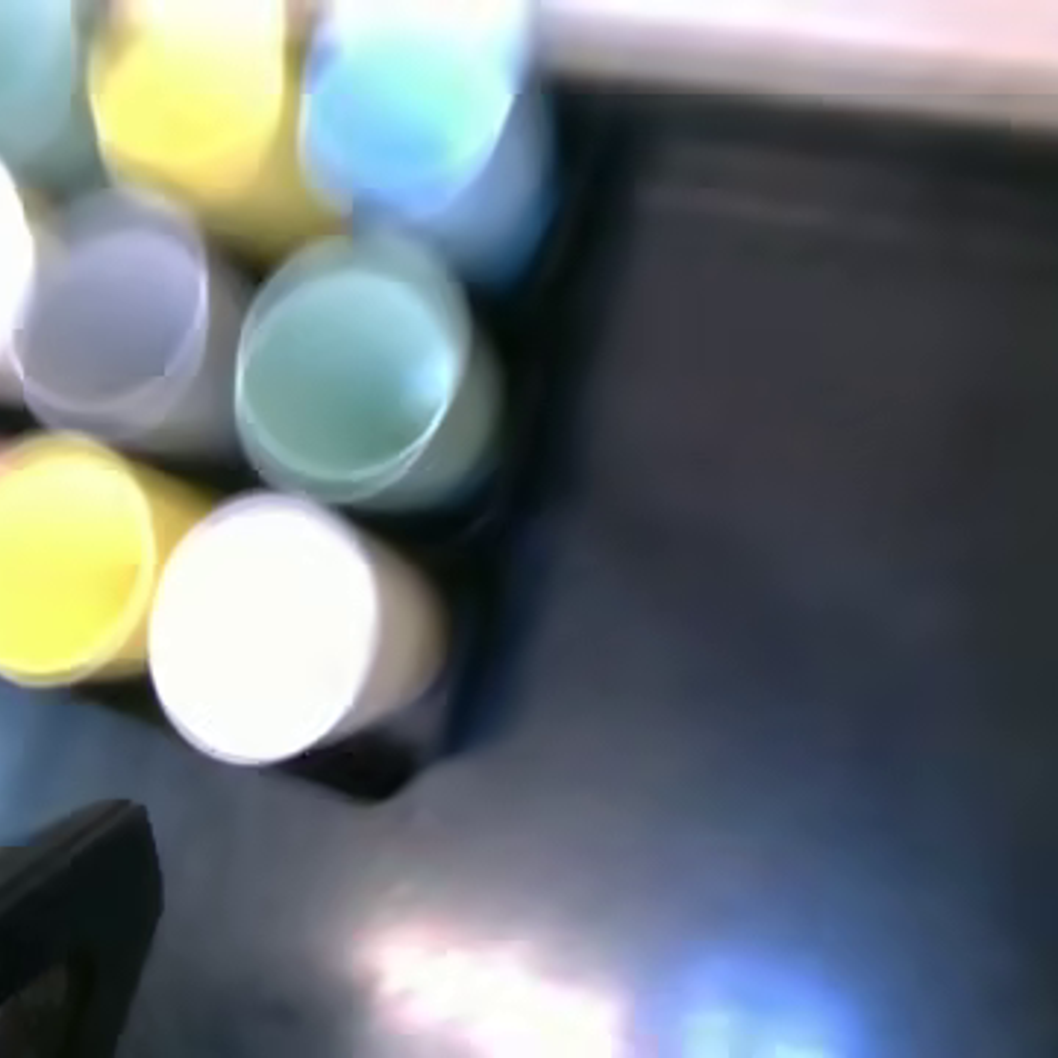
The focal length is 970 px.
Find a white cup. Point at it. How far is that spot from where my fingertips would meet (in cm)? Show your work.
Where the fingertips would meet: pixel (632, 834), depth ~ 9.9 cm
White cup: pixel (286, 630), depth ~ 28.4 cm
Forward = object depth - fingertip depth = 28.4 - 9.9 = 18.5 cm
Right of the fingertips ~ -10.2 cm
Down from the fingertips ~ -0.3 cm
Distance = sqrt(forward**2 + right**2 + down**2) = sqrt(18.5**2 + (-10.2)**2 + (-0.3)**2) = 21.1 cm
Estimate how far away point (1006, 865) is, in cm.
31.4
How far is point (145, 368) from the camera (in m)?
0.31
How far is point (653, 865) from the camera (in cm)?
33.6
